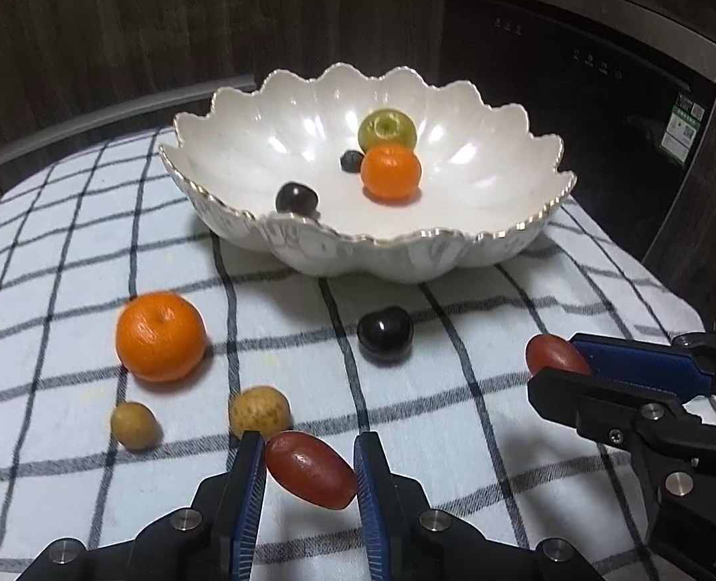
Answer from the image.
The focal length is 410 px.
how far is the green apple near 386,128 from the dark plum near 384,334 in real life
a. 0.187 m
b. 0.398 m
a

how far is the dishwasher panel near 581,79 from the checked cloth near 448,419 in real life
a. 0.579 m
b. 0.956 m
a

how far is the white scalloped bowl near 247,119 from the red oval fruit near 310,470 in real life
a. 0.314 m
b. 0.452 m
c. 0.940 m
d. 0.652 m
a

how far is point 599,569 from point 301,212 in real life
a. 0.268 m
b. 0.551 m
a

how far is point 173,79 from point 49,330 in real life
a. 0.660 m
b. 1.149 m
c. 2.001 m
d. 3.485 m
a

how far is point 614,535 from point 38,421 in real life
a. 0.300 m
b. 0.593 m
a

